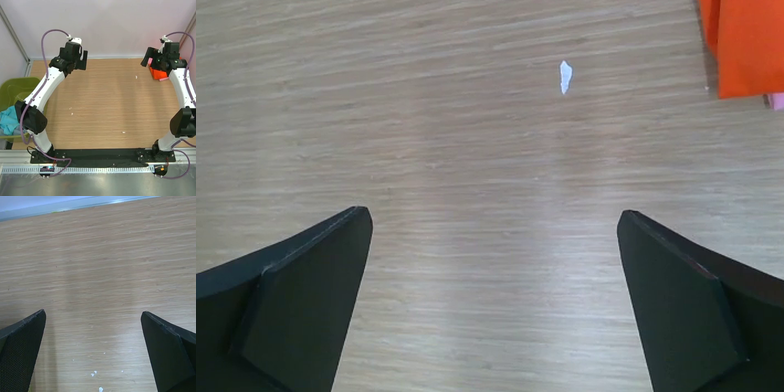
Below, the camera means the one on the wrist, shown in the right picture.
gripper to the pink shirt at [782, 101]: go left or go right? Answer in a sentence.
In the photo, the pink shirt at [782, 101] is found to the right of the gripper.
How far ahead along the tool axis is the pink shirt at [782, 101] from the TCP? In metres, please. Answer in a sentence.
Projected onto the approach axis, the distance from the fingertips to the pink shirt at [782, 101] comes to 0.164 metres.
